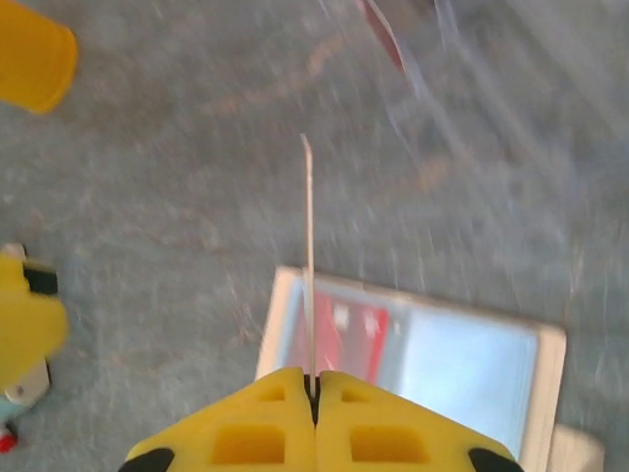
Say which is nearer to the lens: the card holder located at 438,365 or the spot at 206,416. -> The spot at 206,416.
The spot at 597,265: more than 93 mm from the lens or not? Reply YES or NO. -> YES.
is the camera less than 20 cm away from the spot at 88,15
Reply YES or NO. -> NO.
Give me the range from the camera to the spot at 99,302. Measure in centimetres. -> 38.6 cm.
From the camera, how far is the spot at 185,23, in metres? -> 0.379 m.
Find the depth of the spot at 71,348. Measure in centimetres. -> 39.7 cm.
